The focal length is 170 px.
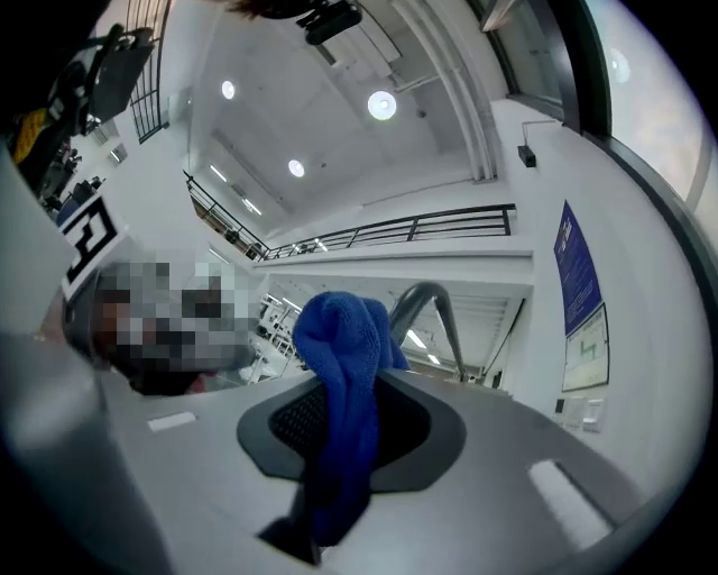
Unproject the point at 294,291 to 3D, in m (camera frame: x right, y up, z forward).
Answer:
(-2.270, -0.252, 5.696)

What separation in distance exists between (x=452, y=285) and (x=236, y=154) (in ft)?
26.204

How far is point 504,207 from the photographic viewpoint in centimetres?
172.5

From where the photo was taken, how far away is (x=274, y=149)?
4159 millimetres

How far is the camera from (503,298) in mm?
1738

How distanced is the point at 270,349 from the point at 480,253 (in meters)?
3.891

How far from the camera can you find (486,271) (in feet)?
4.386

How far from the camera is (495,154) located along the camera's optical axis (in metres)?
1.933

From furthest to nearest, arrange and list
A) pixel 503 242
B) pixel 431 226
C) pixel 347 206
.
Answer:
pixel 347 206 > pixel 431 226 > pixel 503 242

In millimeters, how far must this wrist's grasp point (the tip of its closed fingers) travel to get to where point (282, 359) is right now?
3986

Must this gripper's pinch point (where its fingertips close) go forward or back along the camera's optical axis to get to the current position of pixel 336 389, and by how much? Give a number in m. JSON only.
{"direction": "back", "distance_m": 0.029}

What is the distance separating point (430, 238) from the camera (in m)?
2.250

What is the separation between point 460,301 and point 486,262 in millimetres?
1002

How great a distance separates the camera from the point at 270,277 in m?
4.576

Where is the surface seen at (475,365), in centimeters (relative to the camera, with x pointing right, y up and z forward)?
(376.8, -265.4, 459.5)

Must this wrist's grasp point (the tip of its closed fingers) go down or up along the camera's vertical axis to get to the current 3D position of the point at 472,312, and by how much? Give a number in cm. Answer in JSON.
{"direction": "down", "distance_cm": 38.5}

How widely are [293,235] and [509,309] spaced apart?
6175 millimetres

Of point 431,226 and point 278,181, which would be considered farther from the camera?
point 278,181

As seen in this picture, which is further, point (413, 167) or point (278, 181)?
point (278, 181)

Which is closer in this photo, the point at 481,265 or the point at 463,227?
the point at 481,265

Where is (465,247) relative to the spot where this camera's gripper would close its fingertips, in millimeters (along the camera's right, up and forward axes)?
(1050, 415, 1395)

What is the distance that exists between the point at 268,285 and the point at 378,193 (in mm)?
3846

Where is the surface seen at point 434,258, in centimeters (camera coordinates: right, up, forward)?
(81.3, 27.4, 173.6)

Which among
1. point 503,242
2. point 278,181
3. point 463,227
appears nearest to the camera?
point 503,242

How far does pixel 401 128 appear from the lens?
111.81 inches

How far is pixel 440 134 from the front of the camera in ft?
8.671

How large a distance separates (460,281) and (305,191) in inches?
225.67
